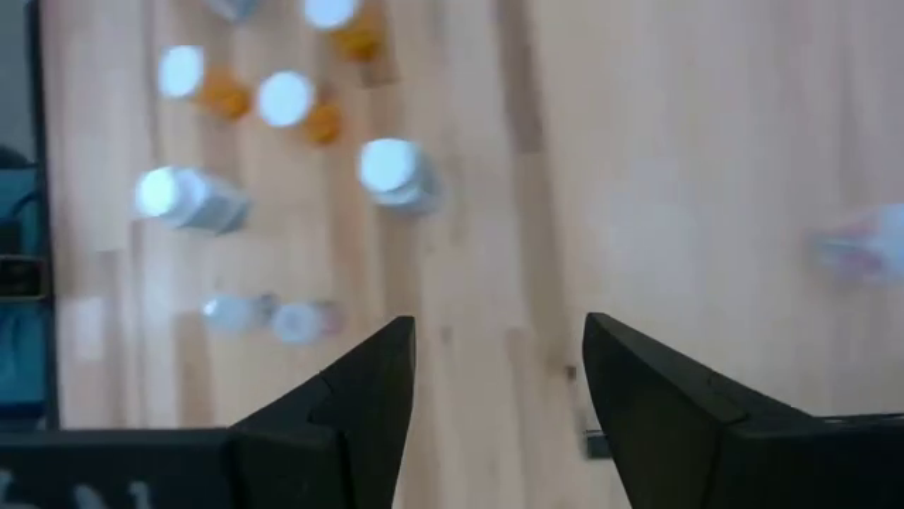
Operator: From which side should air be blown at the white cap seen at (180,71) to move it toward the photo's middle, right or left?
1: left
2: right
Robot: 1: left
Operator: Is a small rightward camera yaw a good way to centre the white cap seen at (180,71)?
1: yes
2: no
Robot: 2: no
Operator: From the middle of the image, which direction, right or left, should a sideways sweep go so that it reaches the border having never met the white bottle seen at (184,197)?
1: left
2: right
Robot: 2: right
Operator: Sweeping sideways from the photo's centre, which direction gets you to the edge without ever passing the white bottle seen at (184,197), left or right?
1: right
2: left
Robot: 1: right
